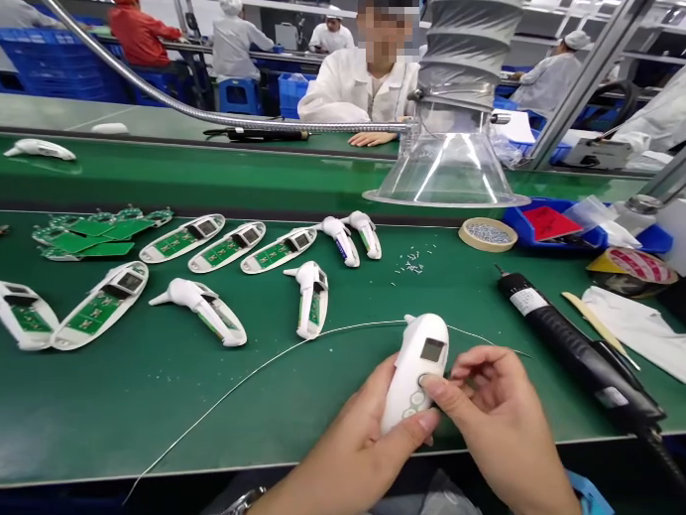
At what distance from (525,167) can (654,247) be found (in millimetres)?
439

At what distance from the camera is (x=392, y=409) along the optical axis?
8.93 inches

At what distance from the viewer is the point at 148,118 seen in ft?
2.496

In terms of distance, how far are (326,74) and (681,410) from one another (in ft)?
3.967

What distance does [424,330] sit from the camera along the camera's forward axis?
24.5 cm

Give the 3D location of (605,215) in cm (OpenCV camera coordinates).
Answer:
(40.4, -8.5, 43.5)

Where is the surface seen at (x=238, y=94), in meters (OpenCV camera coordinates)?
(-1.051, -2.215, 3.069)

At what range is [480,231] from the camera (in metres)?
0.474

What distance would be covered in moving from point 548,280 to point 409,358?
28.7 centimetres

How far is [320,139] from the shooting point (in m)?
0.822

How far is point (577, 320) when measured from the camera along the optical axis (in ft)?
1.165

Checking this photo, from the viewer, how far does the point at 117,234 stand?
0.410 m

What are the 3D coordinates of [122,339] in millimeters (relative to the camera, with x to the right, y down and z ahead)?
(-201, 98, 317)

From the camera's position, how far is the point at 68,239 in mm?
400

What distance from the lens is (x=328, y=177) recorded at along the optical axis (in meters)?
0.967

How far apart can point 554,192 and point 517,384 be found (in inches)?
38.02

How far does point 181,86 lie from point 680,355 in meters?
4.501

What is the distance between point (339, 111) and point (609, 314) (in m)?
0.927
